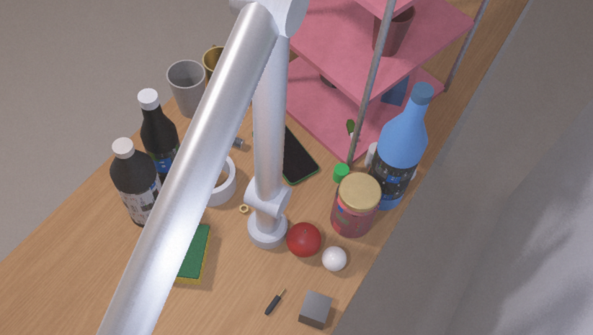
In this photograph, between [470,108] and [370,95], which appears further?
[470,108]

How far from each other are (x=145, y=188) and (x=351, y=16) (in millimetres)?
486

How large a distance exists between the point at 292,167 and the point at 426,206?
1.151 meters

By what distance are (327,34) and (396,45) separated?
0.128 meters

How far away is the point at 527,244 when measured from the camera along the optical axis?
1.289 metres

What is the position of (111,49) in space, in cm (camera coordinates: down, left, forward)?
(-54.4, 85.5, 234.6)

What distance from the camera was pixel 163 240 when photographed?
1.357 feet

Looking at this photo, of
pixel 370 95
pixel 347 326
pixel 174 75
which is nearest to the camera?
pixel 370 95

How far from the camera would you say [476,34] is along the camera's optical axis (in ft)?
4.008

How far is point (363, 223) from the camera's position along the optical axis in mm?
861

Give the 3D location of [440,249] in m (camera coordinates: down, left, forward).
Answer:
(0.308, -0.542, 1.902)

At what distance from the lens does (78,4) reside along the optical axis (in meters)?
2.494

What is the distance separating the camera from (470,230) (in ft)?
6.400

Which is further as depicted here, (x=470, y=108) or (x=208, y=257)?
(x=470, y=108)

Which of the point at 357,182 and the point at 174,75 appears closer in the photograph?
the point at 357,182

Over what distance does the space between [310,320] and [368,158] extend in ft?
1.092

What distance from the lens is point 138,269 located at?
0.410 metres

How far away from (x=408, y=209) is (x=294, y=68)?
1.050m

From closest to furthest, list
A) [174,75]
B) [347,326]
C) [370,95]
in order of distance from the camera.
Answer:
[370,95]
[174,75]
[347,326]

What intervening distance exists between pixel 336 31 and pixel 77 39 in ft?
6.066

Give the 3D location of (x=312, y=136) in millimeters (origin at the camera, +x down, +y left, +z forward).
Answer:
(-64, -32, 1032)

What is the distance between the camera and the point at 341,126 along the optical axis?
1.036 metres

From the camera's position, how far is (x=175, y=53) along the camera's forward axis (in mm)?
2357
